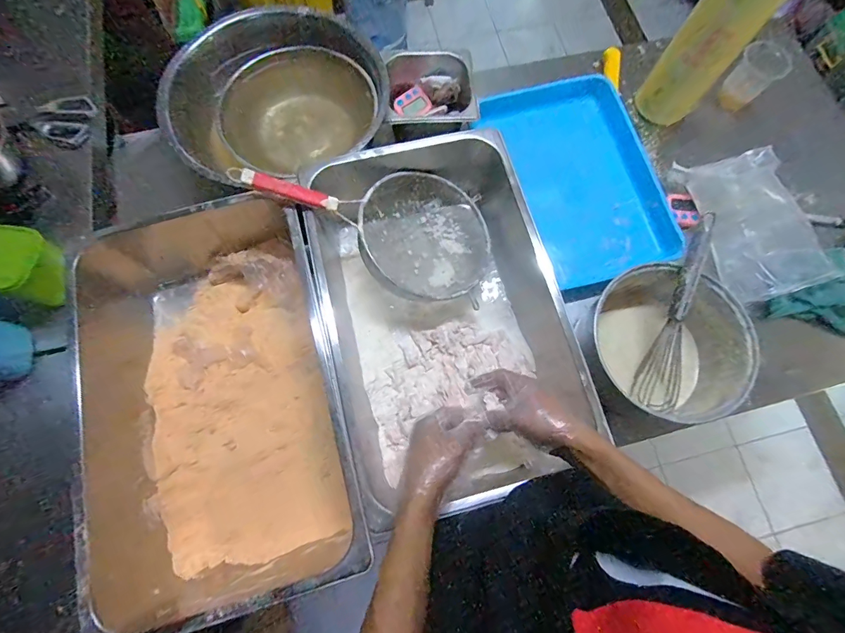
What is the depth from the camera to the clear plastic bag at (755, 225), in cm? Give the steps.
Edge pixels: (724, 159), (789, 293)
Physical size across the view ≈ 26.6 cm
Size in pixels = √((789 - 724)² + (293 - 159)²) = 149 px
Focal length ≈ 400 px
Distance from the camera = focal length · physical size / size in pixels = 400 · 26.6 / 149 = 71.4 cm
